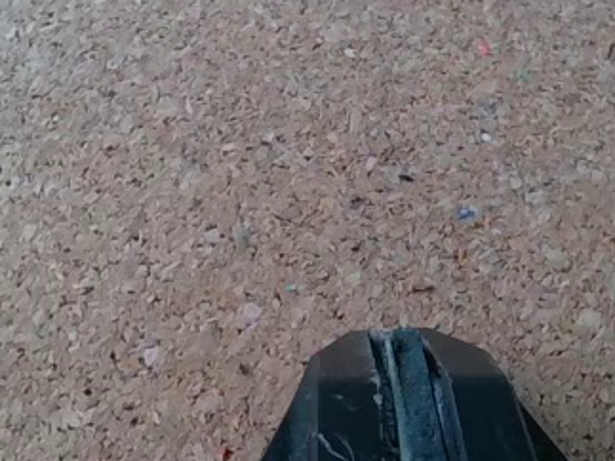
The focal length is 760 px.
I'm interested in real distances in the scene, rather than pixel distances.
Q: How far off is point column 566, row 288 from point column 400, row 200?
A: about 2.9cm
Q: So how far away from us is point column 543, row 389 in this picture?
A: about 10.2cm
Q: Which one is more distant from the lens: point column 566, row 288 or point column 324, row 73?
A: point column 324, row 73
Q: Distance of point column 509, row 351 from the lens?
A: about 10.5cm
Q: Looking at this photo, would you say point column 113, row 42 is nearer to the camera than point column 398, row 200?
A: nope
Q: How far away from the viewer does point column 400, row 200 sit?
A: about 12.0cm
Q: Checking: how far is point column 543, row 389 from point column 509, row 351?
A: about 0.7cm
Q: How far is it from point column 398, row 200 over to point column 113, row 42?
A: about 6.2cm
